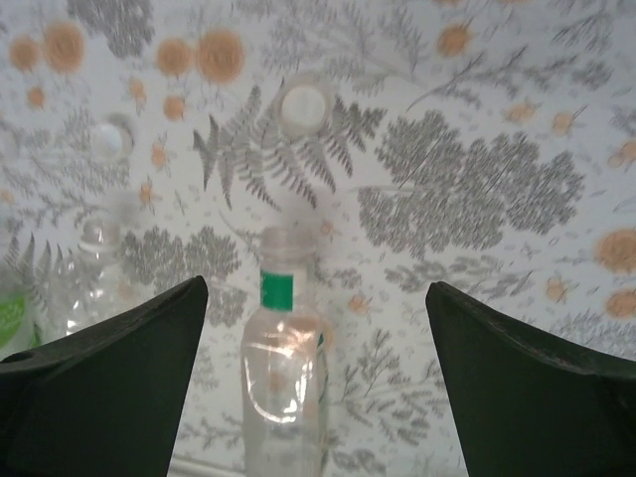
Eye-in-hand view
How far in front of the tool tip does the cap seen at (301, 107) sit along the tool axis, ignoring sideways offset? approx. 7.3 in
Determine the left-right offset of the cap seen at (301, 107) from the fingertips. left 0.5 in
